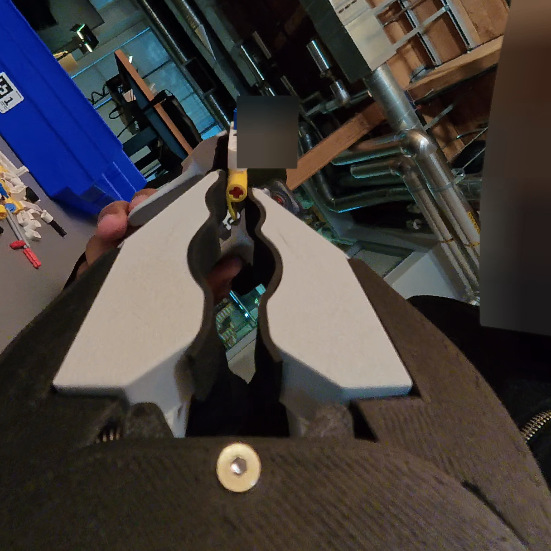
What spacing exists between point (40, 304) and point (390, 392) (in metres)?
0.222

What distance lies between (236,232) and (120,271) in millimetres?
101

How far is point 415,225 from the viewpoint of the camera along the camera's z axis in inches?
145.49

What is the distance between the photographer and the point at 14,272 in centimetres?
21.3

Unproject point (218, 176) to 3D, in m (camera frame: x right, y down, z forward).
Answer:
(-0.020, -0.035, 0.122)

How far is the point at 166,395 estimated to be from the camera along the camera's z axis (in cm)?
7.0

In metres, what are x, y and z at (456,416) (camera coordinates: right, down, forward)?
(0.029, 0.022, 0.068)

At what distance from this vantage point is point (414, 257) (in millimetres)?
3495

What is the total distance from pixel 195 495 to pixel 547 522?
0.154 feet

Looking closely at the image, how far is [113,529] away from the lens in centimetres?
4.8

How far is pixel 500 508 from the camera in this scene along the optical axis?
0.058 m

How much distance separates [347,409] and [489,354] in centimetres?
27.4

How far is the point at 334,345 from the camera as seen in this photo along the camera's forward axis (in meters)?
0.076

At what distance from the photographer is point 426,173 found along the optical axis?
2.715 m

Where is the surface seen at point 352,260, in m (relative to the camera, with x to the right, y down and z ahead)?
(0.019, -0.005, 0.096)

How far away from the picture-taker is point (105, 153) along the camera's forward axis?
1.280 feet
